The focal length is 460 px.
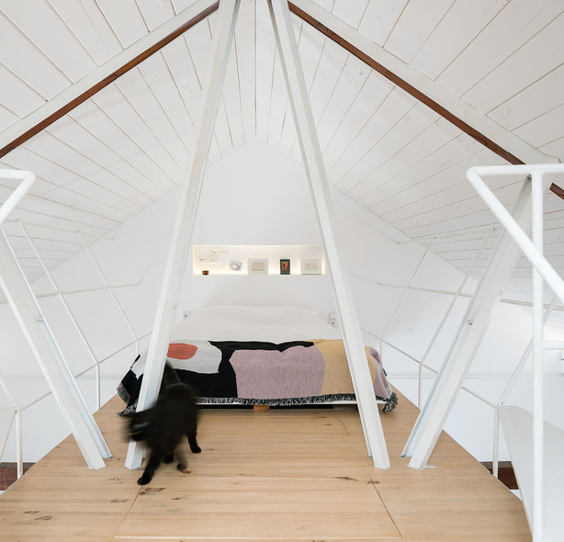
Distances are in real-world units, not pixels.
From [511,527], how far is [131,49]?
207 cm

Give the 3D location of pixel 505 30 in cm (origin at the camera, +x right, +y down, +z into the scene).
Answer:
(65, -70, 136)

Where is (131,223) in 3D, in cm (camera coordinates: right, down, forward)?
(-138, -43, 413)

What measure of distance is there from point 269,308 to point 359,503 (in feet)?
8.76

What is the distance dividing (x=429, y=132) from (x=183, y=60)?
121 cm

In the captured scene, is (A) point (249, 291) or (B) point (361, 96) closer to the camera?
(B) point (361, 96)

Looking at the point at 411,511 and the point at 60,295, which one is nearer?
the point at 411,511

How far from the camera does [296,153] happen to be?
4035mm

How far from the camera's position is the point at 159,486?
146 centimetres

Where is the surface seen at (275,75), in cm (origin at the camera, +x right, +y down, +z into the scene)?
(-4, -118, 275)

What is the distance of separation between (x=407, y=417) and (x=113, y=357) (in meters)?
2.81

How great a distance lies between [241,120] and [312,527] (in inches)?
118

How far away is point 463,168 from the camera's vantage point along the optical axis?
2.24m

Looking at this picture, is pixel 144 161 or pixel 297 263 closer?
pixel 144 161

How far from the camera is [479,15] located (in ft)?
4.51

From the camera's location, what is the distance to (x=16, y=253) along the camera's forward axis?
120 inches

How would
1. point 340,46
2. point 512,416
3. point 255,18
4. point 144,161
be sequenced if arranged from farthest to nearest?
point 144,161
point 255,18
point 340,46
point 512,416

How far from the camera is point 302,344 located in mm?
2623

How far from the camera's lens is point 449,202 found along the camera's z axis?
108 inches

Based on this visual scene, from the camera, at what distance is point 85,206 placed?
304cm

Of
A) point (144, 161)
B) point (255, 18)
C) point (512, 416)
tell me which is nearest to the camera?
point (512, 416)

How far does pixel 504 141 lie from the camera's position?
1797mm

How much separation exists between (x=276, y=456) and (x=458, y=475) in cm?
63
